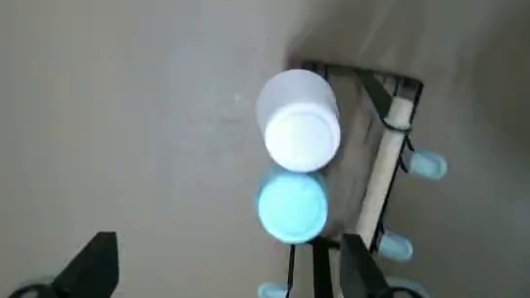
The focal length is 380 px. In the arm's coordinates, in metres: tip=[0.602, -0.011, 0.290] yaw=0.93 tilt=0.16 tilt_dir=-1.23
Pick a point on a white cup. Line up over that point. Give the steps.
White cup: pixel (301, 121)
Spot straight below the gripper: (260, 135)
Error right in the image ≈ 0.030 m
Error up in the image ≈ 0.014 m
Image right, in the arm's axes = (cos(yaw), sin(yaw)) = (cos(0.93), sin(0.93)) = (0.598, 0.802)
Image up, in the arm's axes = (-sin(yaw), cos(yaw)) = (-0.802, 0.598)
Move = error right × image right + error up × image up = 0.030 × (0.598, 0.802) + 0.014 × (-0.802, 0.598) = (0.007, 0.032) m
Goal = tip + move = (0.602, -0.011) + (0.007, 0.032) = (0.609, 0.021) m
Length of the move = √(0.007² + 0.032²) = 0.033 m
Lined up already (within 0.02 m)? 0.033 ≥ 0.02, so no
